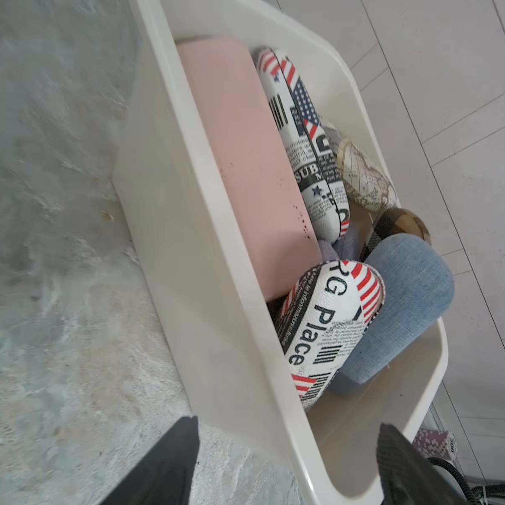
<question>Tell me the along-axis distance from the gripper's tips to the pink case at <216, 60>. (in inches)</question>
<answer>6.2 in or so.</answer>
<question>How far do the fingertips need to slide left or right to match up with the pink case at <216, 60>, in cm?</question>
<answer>Probably 4.8 cm left.</answer>
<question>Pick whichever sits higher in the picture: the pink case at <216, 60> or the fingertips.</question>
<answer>In the picture, the pink case at <216, 60> appears higher than the fingertips.</answer>
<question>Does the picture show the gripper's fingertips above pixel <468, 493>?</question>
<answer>Yes.</answer>
